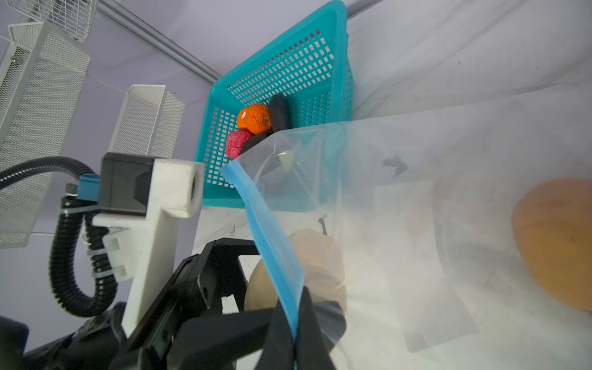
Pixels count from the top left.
the spot at pixel 303,115 depth from viewpoint (centimetres):
40.9
the spot at pixel 439,98 camera depth (centimetres):
25.7
the spot at pixel 502,224 depth estimate (centimetres):
19.8
